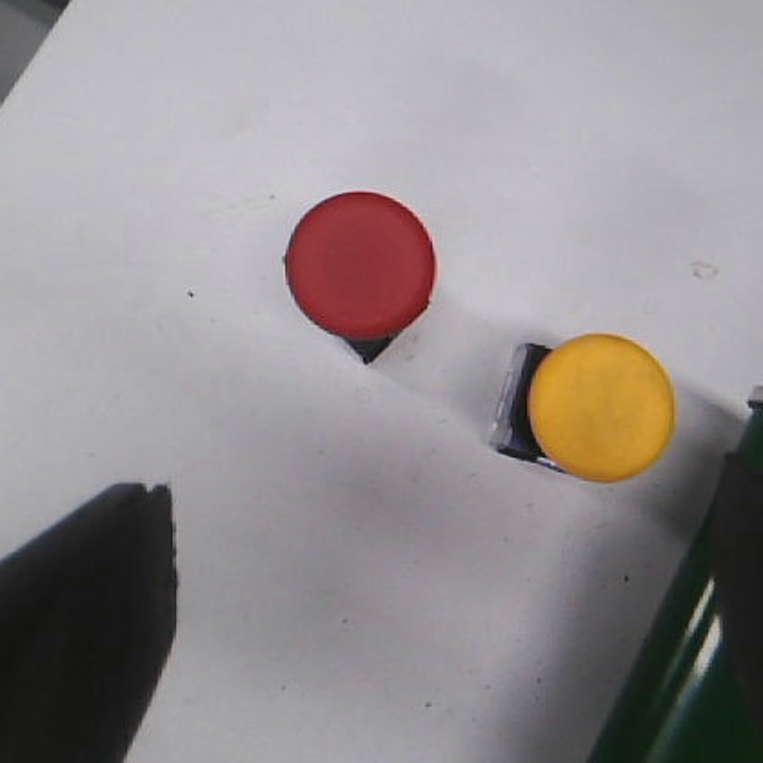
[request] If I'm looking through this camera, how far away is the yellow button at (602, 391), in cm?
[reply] 23.1 centimeters
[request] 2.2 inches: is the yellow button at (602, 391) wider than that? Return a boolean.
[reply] False
